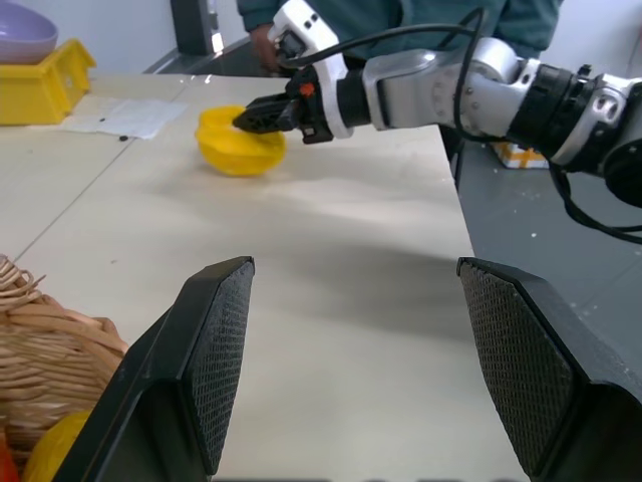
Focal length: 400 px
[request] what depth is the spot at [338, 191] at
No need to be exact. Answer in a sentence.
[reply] The spot at [338, 191] sits 42 cm from the camera.
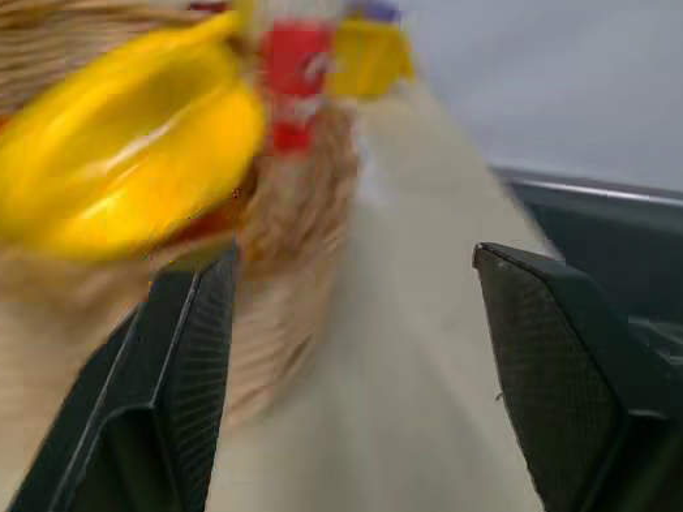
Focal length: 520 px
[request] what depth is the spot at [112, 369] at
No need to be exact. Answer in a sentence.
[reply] The spot at [112, 369] sits 6 cm from the camera.
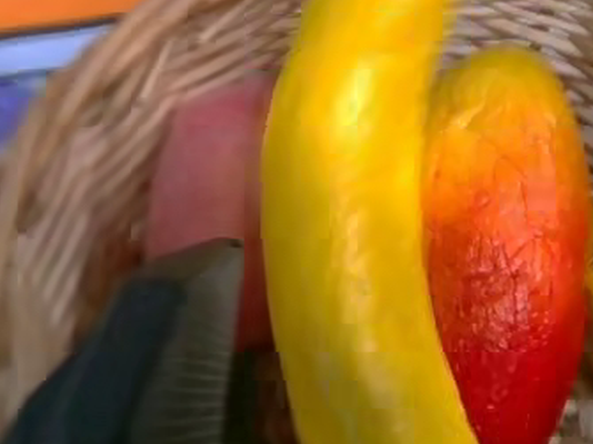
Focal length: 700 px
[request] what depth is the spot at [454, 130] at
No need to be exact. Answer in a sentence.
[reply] The spot at [454, 130] sits 16 cm from the camera.
